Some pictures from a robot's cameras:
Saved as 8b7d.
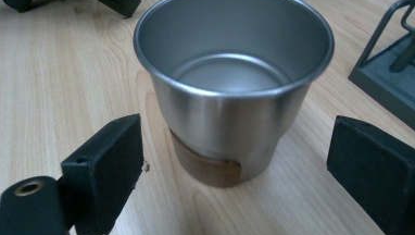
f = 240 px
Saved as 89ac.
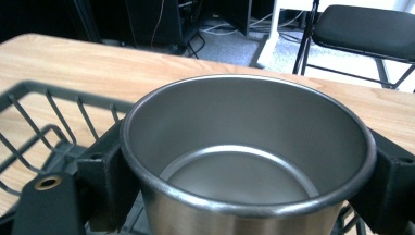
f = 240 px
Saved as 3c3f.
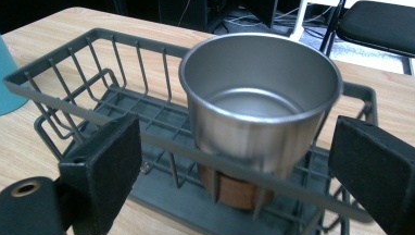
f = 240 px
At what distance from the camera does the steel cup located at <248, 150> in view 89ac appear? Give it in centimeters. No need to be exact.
Its depth is about 13 cm.
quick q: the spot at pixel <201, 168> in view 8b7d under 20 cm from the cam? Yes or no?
yes
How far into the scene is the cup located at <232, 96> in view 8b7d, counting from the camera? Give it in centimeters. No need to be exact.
I'd say 7 cm.
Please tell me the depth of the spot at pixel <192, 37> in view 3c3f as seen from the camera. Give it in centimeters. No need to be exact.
42 cm or so.
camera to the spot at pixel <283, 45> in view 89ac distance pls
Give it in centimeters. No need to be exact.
Estimated at 169 cm.
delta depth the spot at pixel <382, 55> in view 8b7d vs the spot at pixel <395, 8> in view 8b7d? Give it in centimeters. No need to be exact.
3 cm behind.
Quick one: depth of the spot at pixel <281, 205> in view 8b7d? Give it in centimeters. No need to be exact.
Looks like 13 cm.
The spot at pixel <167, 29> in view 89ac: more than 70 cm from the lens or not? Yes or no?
yes
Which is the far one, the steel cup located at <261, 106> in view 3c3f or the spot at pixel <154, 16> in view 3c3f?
Looks like the spot at pixel <154, 16> in view 3c3f.
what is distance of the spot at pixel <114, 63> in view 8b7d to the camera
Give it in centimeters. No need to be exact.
Approximately 21 cm.
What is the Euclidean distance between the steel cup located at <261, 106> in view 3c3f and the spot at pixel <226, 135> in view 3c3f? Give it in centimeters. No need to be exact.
Around 7 cm.
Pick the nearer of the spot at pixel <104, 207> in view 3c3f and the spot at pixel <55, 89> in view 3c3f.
The spot at pixel <104, 207> in view 3c3f, it seems.
